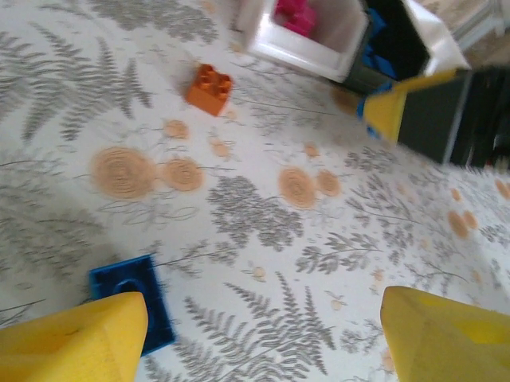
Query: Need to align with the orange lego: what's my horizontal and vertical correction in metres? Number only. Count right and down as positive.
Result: (-0.041, -0.035)
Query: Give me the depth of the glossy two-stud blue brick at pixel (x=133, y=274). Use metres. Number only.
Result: 0.165
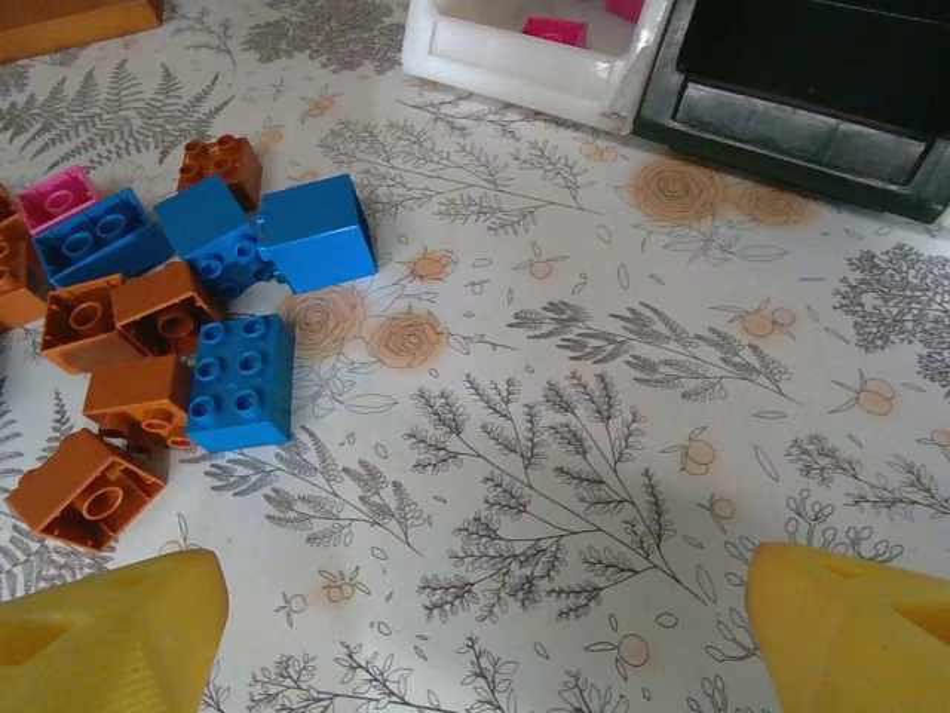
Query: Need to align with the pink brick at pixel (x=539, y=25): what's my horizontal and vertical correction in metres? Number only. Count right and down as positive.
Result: (+0.032, -0.100)
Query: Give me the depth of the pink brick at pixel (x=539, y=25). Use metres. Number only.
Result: 0.296
